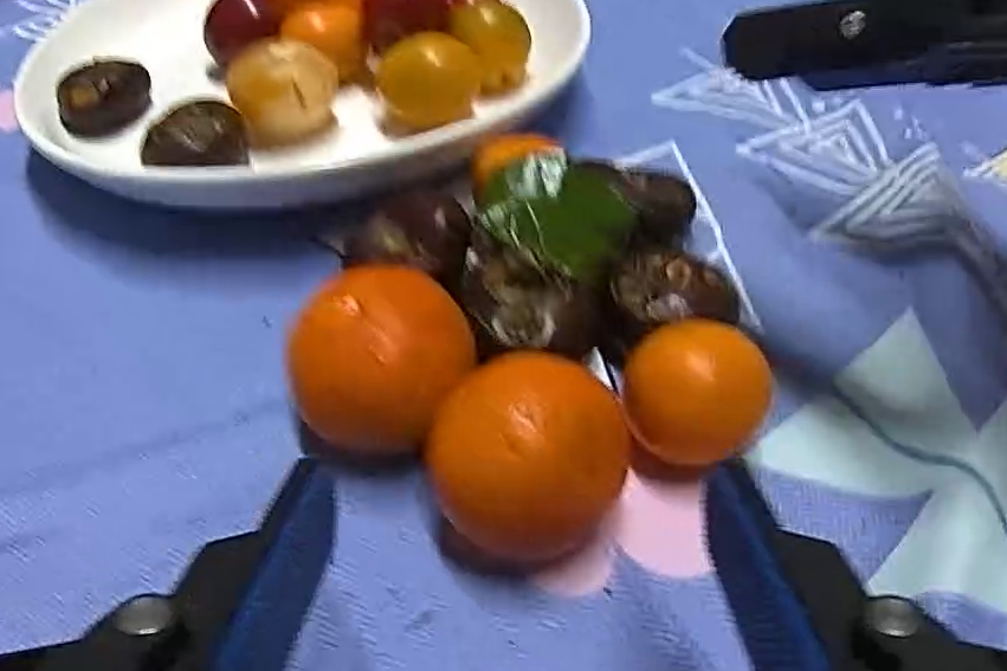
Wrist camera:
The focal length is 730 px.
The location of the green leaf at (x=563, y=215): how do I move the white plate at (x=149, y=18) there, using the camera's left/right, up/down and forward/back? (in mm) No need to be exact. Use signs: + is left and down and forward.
(-207, 123, -126)
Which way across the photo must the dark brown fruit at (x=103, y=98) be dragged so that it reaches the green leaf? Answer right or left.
right
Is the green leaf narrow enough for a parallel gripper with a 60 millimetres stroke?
yes
